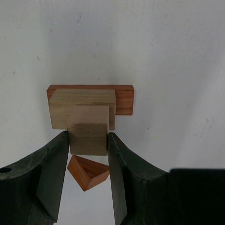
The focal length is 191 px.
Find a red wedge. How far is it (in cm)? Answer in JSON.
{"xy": [88, 171], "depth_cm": 24.4}
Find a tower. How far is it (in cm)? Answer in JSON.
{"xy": [81, 105], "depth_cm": 16.2}
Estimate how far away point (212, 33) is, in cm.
16.9
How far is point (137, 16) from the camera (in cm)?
16.7
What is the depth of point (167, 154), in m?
0.245
